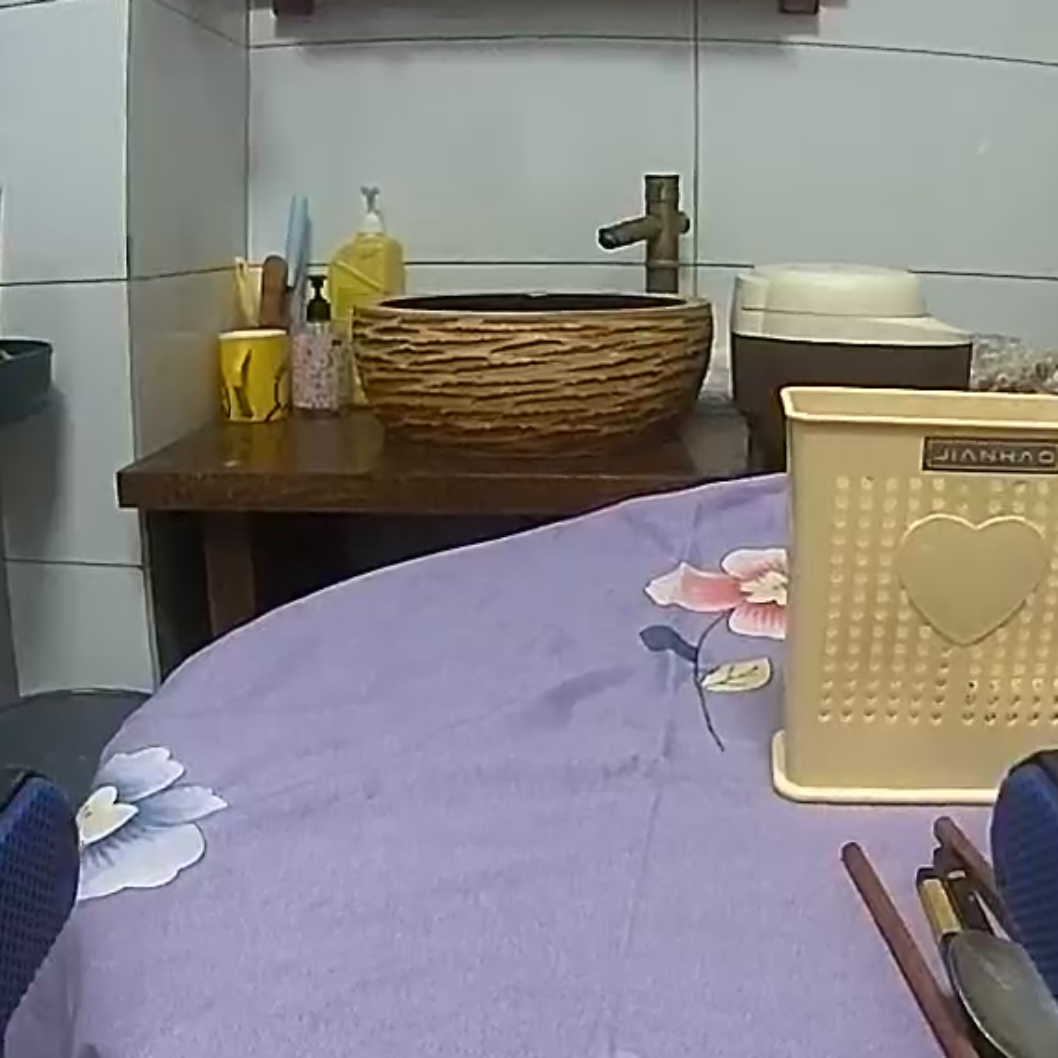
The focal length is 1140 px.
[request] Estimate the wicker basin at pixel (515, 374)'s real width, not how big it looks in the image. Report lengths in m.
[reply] roughly 0.151 m
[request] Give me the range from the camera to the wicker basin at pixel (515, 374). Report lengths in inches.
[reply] roughly 41.9 in
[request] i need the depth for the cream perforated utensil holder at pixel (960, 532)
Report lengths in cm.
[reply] roughly 39.4 cm
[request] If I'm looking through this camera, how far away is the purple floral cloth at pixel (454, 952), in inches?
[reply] roughly 13.0 in
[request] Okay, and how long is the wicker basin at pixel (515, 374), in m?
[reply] roughly 0.346 m
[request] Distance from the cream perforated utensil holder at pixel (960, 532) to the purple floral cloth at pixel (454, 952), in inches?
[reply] roughly 9.0 in
